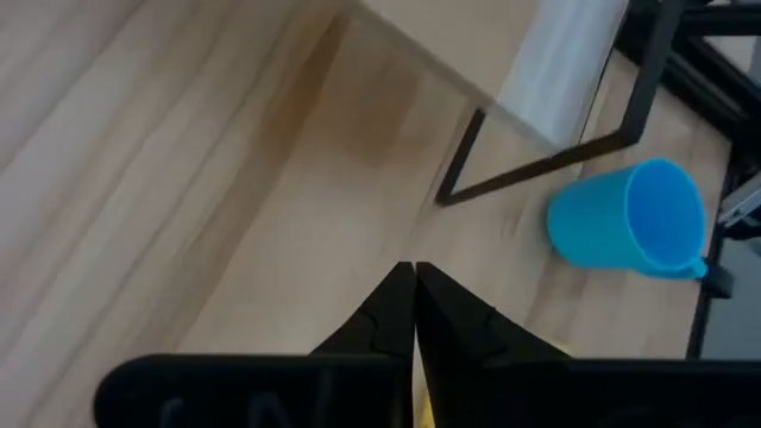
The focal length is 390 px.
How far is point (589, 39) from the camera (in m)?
0.21
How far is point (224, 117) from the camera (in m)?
0.28
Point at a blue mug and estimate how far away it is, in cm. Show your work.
Location: (624, 214)
Endpoints: (627, 168), (627, 268)
Span in the image = 268 - 168 = 100 px
True span ≈ 7.7 cm
Distance from the camera = focal length × true span / span in the image = 390 × 7.7 / 100 = 30.0 cm
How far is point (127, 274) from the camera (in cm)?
25.2
